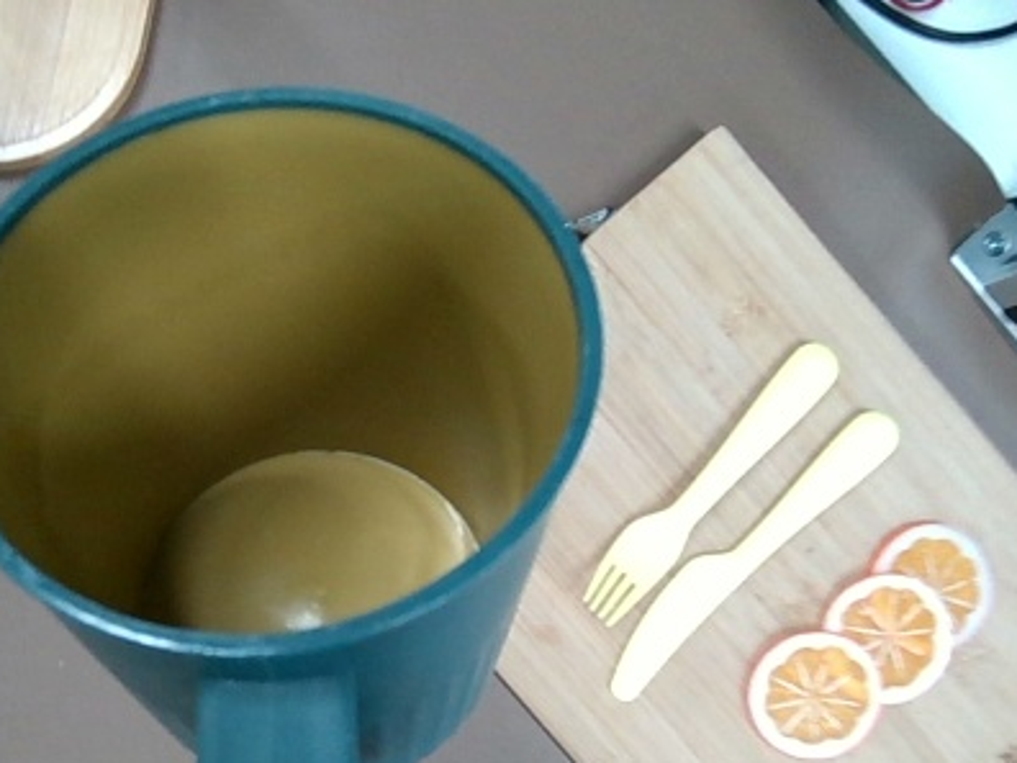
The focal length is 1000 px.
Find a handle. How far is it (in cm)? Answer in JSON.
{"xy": [797, 386], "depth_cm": 44.2}
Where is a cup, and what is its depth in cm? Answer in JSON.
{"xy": [240, 283], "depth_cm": 15.9}
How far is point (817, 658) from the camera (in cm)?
44.3
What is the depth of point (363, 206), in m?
0.144
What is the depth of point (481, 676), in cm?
15.3
